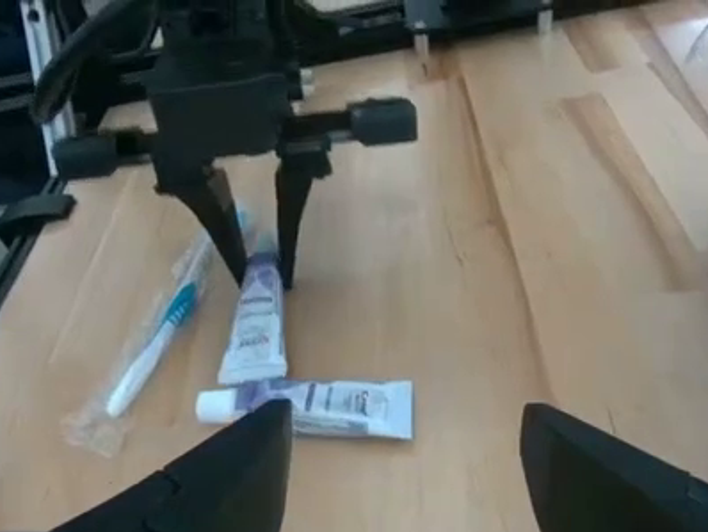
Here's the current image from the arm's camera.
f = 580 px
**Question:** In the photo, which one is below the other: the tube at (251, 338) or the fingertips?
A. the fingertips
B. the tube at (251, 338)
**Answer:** A

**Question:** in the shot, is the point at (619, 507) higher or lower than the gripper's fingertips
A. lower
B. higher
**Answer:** A

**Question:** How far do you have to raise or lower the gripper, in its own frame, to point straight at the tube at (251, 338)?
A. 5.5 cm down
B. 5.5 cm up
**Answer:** A

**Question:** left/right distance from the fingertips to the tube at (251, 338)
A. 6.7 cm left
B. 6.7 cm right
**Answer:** A

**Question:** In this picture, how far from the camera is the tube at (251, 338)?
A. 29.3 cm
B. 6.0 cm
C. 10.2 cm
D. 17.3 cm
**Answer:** A

